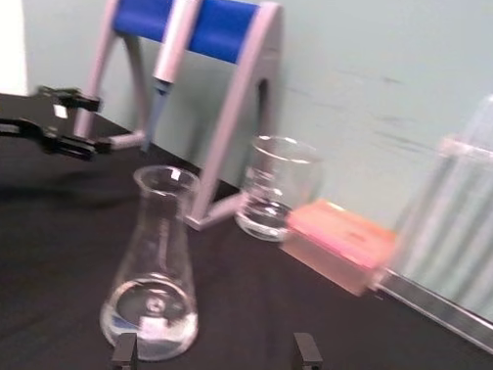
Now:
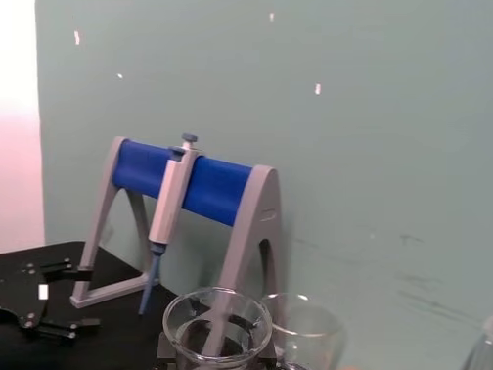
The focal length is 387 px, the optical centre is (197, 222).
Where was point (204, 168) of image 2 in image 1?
[211, 8]
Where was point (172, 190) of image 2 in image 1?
[180, 26]
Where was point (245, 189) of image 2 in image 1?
[250, 26]
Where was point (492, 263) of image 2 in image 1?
[457, 99]
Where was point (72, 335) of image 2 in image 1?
[92, 148]
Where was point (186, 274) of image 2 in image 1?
[180, 131]
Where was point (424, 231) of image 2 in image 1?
[405, 73]
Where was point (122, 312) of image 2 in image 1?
[121, 160]
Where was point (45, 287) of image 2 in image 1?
[62, 108]
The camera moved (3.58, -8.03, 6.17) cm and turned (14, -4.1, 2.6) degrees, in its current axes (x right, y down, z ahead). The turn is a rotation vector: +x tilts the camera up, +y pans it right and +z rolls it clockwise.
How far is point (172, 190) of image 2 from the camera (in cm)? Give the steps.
Match in image 1: (180, 26)
Lens distortion: small
With the camera's turn undone = (180, 26) rotated by (-14, 4.1, -2.6) degrees = (202, 134)
Parallax in y = 134 - 190 = -56 px
Pixels from centre = 134 - 222 = -88 px
Depth = (focal length * move down - pixels from centre * move ahead) / parallax = (387 * (-8.03) - (-88) * 6.17) / (-56) = (-3107.61 - (-542.96)) / (-56) = -2564.65 / (-56) = 45.8 cm
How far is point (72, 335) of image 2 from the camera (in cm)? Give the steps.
Match in image 1: (92, 148)
Lens distortion: small
With the camera's turn undone = (92, 148) rotated by (-14, 4.1, -2.6) degrees = (122, 248)
Parallax in y = 248 - 335 = -87 px
Pixels from centre = 248 - 222 = 26 px
Depth = (focal length * move down - pixels from centre * move ahead) / parallax = (387 * (-8.03) - 26 * 6.17) / (-87) = (-3107.61 - 160.42) / (-87) = -3268.03 / (-87) = 37.6 cm
